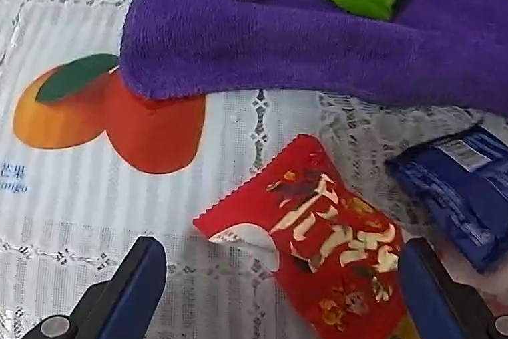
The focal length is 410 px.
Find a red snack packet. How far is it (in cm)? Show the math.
Pixel: (338, 248)
Edges: (284, 289), (365, 201)
Size in the image = sqrt((365 - 284)^2 + (289 - 201)^2) = 120 px
True size: about 4.0 cm
Depth = focal length * true size / size in the image = 410 * 4.0 / 120 = 13.7 cm
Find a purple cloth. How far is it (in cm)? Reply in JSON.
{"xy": [227, 13], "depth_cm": 14.1}
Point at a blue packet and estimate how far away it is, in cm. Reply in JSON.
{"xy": [479, 191], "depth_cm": 13.7}
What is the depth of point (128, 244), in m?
0.132
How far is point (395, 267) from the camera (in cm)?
13.0
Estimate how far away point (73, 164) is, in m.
0.141
